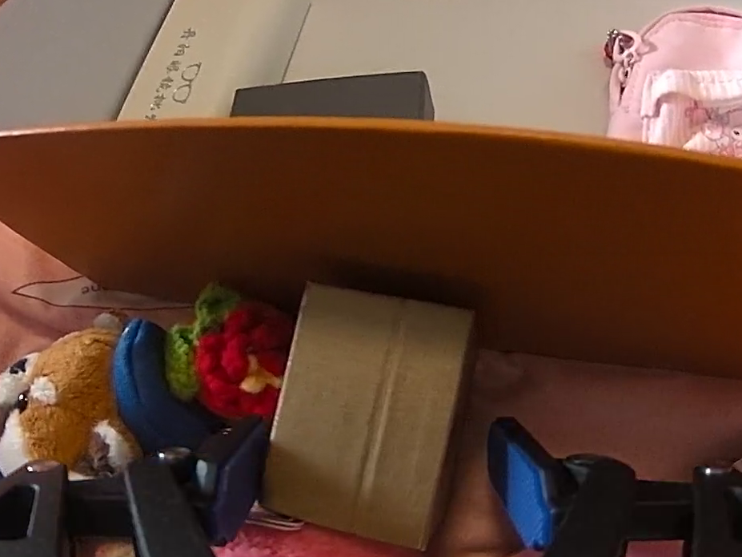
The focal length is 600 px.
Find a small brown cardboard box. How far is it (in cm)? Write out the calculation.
Pixel: (372, 408)
Opposite edges: (342, 532), (393, 298)
Apparent size = sqrt((393 - 342)^2 + (532 - 298)^2) = 239 px
True size: about 5.7 cm
Depth = focal length * true size / apparent size = 600 * 5.7 / 239 = 14.3 cm
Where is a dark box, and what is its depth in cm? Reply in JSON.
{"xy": [334, 95], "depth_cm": 20.6}
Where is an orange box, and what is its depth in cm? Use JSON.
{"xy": [471, 219], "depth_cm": 11.4}
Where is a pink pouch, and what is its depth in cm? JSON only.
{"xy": [732, 102], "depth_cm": 16.1}
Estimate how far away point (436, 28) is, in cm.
25.0
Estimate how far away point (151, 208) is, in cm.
14.3
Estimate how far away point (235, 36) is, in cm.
24.0
